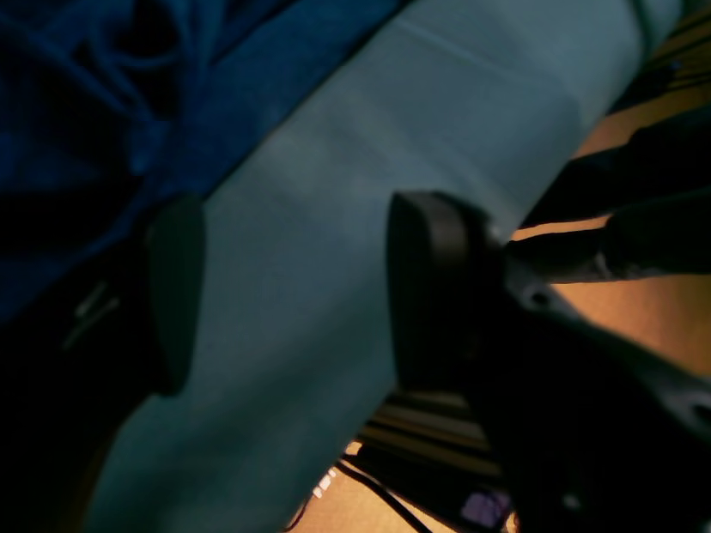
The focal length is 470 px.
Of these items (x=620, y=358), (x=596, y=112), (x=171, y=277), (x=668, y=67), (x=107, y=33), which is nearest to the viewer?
(x=620, y=358)

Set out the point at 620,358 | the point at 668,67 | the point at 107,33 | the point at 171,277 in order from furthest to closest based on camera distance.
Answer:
the point at 668,67 > the point at 107,33 > the point at 171,277 > the point at 620,358

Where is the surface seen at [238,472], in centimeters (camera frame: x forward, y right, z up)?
(15.9, -4.1, -7.2)

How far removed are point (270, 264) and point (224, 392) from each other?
0.049 metres

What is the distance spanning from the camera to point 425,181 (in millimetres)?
224

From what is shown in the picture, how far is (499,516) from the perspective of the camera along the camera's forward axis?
0.325m

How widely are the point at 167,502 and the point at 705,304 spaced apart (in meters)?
2.437

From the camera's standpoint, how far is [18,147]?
0.382ft

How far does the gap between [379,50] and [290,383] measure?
0.154m

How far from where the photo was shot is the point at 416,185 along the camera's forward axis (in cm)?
22.0

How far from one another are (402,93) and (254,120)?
0.271 ft

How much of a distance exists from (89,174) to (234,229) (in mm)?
53

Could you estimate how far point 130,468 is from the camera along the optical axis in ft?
0.459

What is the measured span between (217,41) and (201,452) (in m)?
0.141

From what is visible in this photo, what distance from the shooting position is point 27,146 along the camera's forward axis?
0.118 metres

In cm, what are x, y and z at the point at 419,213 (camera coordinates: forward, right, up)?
(9.2, 1.2, 1.0)

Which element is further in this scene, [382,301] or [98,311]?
[382,301]

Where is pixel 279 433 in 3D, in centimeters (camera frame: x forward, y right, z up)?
(16.9, -2.8, -6.2)

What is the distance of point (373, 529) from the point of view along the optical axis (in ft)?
3.482

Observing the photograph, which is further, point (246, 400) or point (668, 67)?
point (668, 67)

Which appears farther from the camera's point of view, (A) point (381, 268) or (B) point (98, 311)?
(A) point (381, 268)

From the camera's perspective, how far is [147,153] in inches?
5.26

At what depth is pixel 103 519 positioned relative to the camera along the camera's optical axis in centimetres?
13.4
